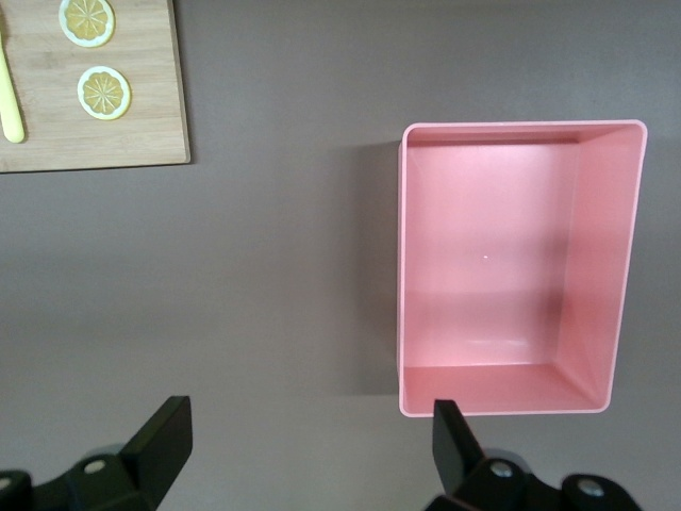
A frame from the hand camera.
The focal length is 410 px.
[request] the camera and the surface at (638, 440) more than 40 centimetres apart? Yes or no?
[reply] Yes
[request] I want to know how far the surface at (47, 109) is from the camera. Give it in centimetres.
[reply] 47.6 centimetres
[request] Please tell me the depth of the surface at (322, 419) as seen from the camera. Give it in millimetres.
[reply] 582 millimetres
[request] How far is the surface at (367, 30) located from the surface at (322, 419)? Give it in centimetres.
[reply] 50.7 centimetres
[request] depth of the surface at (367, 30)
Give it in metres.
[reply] 0.471 metres
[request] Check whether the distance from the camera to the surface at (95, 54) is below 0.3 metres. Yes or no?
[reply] No
